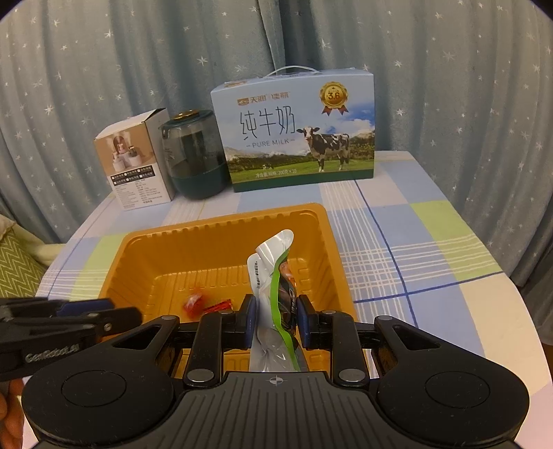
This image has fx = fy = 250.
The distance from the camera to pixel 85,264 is 39.5 cm.
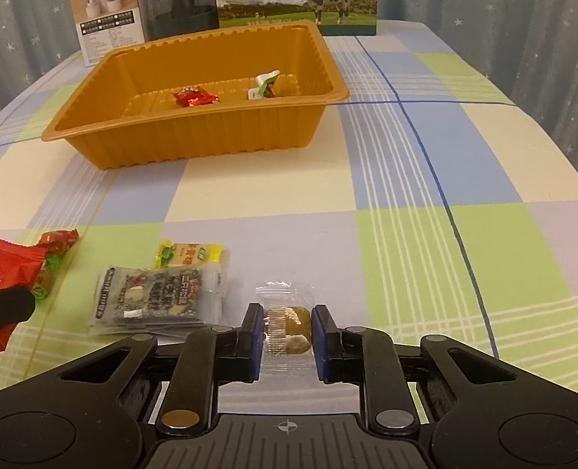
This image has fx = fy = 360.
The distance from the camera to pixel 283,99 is 26.9 cm.
